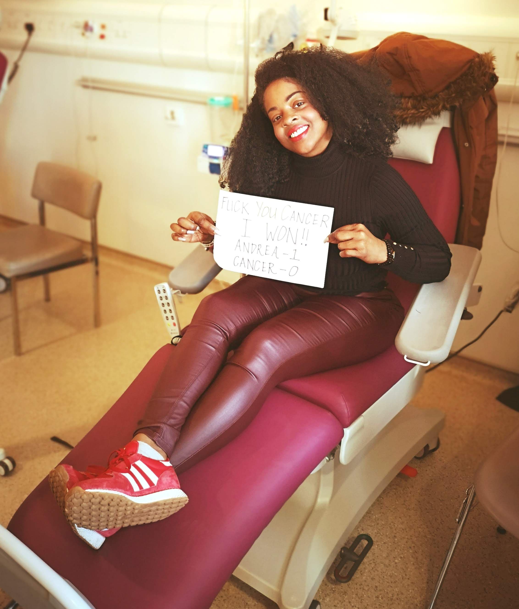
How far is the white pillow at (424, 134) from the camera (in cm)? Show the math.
Edge pixels: (399, 127), (450, 127)
Physical span across the view ≈ 14.5 cm
Span in pixels = 450 - 399 = 51 px
Focal length ≈ 560 px
Distance from the camera = focal length * physical span / span in pixels = 560 * 14.5 / 51 = 159.2 cm
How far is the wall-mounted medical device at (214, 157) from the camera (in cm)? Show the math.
Edge pixels: (216, 144), (205, 173)
Physical span across the view ≈ 12.8 cm
Span in pixels = sqrt((216 - 205)^2 + (173 - 144)^2) = 31 px
Distance from the camera = focal length * physical span / span in pixels = 560 * 12.8 / 31 = 231.2 cm
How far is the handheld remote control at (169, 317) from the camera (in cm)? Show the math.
Edge pixels: (160, 283), (177, 343)
Physical span across the view ≈ 17.2 cm
Span in pixels = sqrt((177 - 160)^2 + (343 - 283)^2) = 62 px
Distance from the camera = focal length * physical span / span in pixels = 560 * 17.2 / 62 = 155.4 cm
